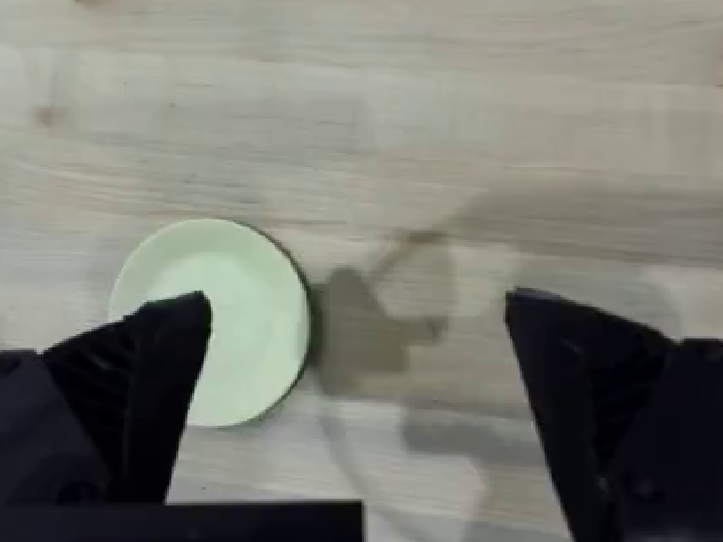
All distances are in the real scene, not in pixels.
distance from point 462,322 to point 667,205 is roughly 12 cm
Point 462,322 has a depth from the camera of 35 cm.
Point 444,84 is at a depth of 34 cm.
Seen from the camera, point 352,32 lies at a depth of 35 cm.
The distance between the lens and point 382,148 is 35 cm.
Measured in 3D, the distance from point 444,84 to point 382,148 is 5 cm.
